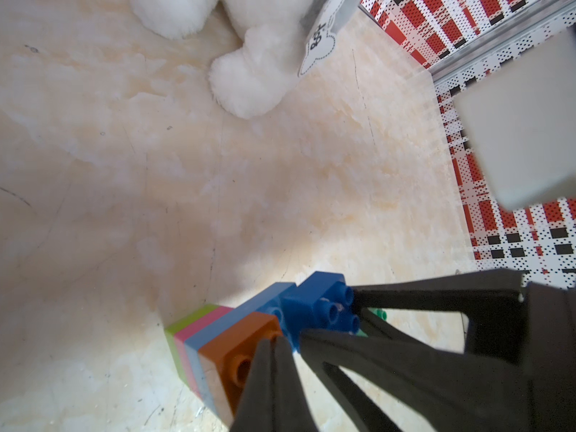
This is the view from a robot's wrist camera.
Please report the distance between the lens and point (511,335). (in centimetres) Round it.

About 10cm.

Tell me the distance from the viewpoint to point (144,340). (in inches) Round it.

Point (144,340) sits about 5in away.

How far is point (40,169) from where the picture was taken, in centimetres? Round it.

Point (40,169) sits about 12cm away.

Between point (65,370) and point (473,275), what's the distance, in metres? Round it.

Roughly 0.20m.

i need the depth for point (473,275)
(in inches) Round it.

That's 4in.

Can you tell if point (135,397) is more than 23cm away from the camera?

no

